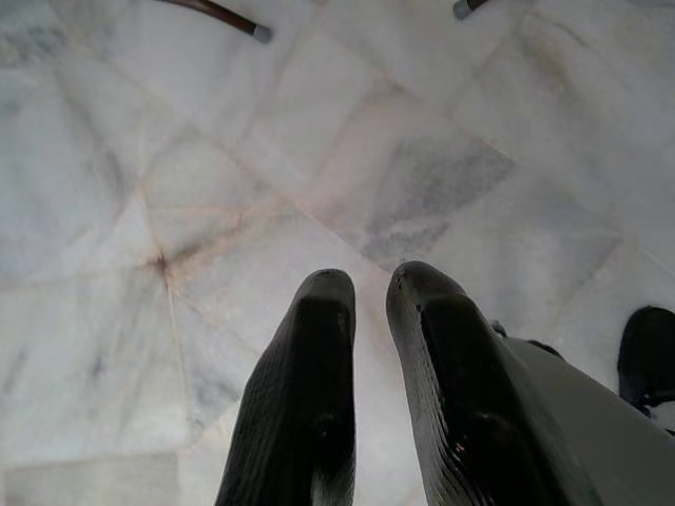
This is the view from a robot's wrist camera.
Question: How far back from the lens is the surface at (462, 116) (inches)? Tell me briefly.
Answer: That's 26.2 inches.

Question: Give the depth of the surface at (147, 332) relative to the camera. Use inches. Tell me briefly.
Answer: The camera is 29.5 inches from the surface at (147, 332).

Question: How far into the scene is the surface at (352, 26), counting from the camera (inches)? Tell me briefly.
Answer: 28.0 inches.

Question: What's the camera depth reading for the surface at (500, 236) (inches)? Tell me briefly.
Answer: Estimated at 25.3 inches.

Question: Where along the depth axis is the surface at (251, 329), counting from the camera (inches)? Tell me briefly.
Answer: 27.9 inches or so.

Question: What distance separates the surface at (381, 137) from the camera (inches)? Tell me briefly.
Answer: 27.0 inches from the camera.

Question: Check: the surface at (159, 109) nearer than 40 inches to camera? Yes or no?
Answer: Yes.

